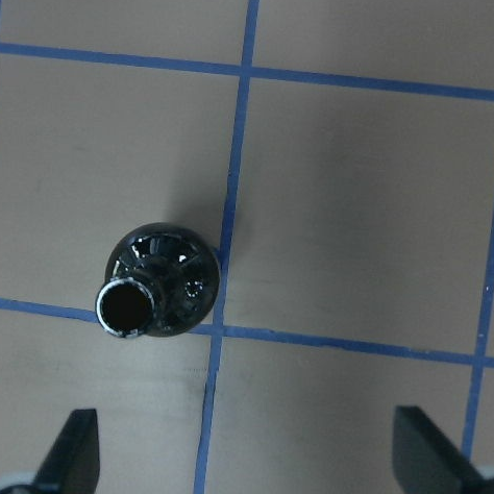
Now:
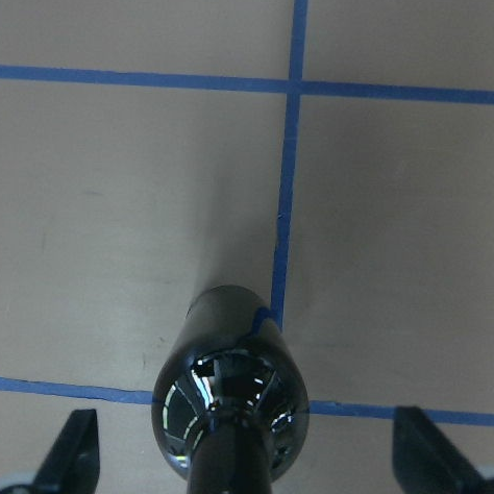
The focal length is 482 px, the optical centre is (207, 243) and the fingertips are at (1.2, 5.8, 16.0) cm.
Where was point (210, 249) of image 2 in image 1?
[172, 198]
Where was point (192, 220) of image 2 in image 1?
[159, 174]
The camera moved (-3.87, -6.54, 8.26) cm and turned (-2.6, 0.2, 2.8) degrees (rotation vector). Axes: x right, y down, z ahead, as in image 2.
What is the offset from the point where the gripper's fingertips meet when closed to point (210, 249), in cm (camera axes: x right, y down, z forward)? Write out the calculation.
Match in image 1: (172, 198)
Lens distortion: small
Without the rotation = (172, 198) rotated by (2.6, -0.2, -2.8) degrees = (167, 178)
Parallax in y = 178 - 249 = -71 px
Pixels from centre = 178 - 243 = -65 px
Depth = (focal length · move down - pixels from centre · move ahead) / parallax = (482 · (-6.54) - (-65) · 8.26) / (-71) = (-3152.28 - (-536.9)) / (-71) = -2615.38 / (-71) = 36.8 cm
Right of the camera = (x - centre x) · depth / focal length = (210 - 207) · 36.8 / 482 = 0.2 cm
Down from the camera = (y - centre y) · depth / focal length = (249 - 243) · 36.8 / 482 = 0.5 cm
Offset = (right, down, depth) - fingertips = (0.2, 0.5, 36.8) - (1.2, 5.8, 16.0) = (-1.0, -5.3, 20.8) cm
Between the fingers? no
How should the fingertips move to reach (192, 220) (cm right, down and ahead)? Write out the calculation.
Match in image 1: (159, 174)
Lens distortion: small
Without the rotation = (159, 174) rotated by (2.6, -0.2, -2.8) degrees = (153, 154)
Parallax in y = 154 - 220 = -66 px
Pixels from centre = 154 - 243 = -89 px
Depth = (focal length · move down - pixels from centre · move ahead) / parallax = (482 · (-6.54) - (-89) · 8.26) / (-66) = (-3152.28 - (-735.14)) / (-66) = -2417.14 / (-66) = 36.6 cm
Right of the camera = (x - centre x) · depth / focal length = (192 - 207) · 36.6 / 482 = -1.1 cm
Down from the camera = (y - centre y) · depth / focal length = (220 - 243) · 36.6 / 482 = -1.7 cm
Offset = (right, down, depth) - fingertips = (-1.1, -1.7, 36.6) - (1.2, 5.8, 16.0) = (-2.3, -7.5, 20.6) cm
Between the fingers? no
